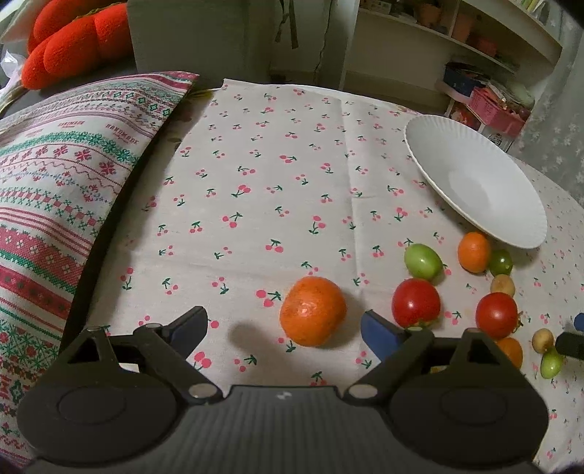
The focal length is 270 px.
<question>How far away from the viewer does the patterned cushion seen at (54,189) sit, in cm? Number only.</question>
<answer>15.2</answer>
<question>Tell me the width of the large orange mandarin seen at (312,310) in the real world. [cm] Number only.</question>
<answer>3.6</answer>
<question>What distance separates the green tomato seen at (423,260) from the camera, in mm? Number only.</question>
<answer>190</answer>
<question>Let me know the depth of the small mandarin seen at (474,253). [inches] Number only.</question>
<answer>7.6</answer>
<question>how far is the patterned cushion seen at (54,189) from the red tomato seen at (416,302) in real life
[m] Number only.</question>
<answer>0.280</answer>
